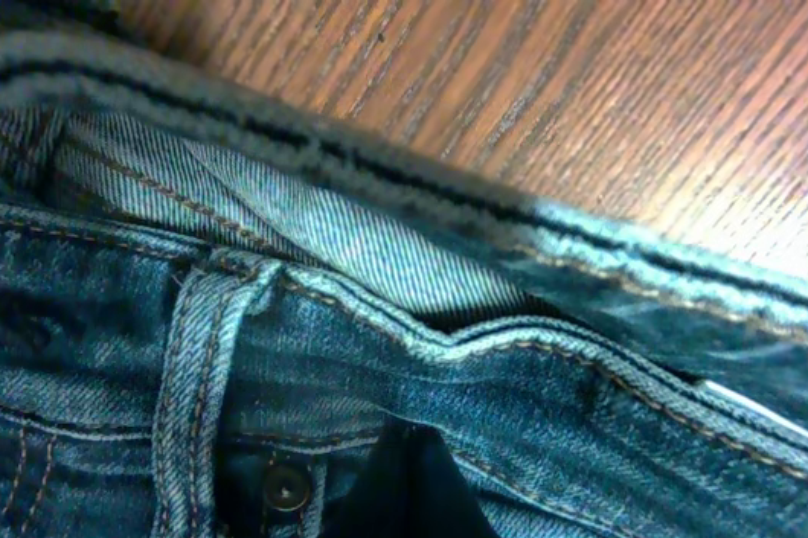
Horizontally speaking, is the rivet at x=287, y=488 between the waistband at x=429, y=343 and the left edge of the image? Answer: yes
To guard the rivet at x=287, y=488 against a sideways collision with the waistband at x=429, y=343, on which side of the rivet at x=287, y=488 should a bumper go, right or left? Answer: right
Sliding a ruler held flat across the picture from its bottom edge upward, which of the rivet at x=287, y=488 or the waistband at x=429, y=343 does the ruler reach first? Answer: the rivet
